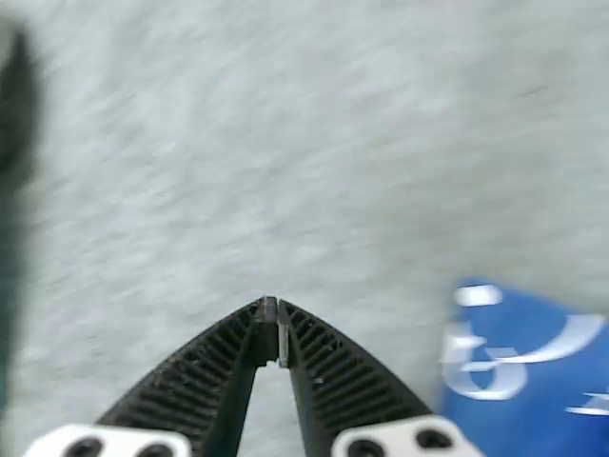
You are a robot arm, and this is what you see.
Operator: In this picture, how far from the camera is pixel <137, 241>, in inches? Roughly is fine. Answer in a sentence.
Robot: Along the camera's viewing axis, pixel <137, 241> is 8 in out.
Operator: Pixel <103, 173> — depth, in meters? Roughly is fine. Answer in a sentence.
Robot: Pixel <103, 173> has a depth from the camera of 0.21 m.
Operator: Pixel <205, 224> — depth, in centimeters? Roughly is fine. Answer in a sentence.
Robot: From the lens, pixel <205, 224> is about 21 cm away.
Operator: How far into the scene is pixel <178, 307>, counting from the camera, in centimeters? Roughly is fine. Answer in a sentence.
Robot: The camera is separated from pixel <178, 307> by 21 cm.
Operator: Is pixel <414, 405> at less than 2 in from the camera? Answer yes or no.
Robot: no
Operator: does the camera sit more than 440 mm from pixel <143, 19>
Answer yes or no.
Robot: no
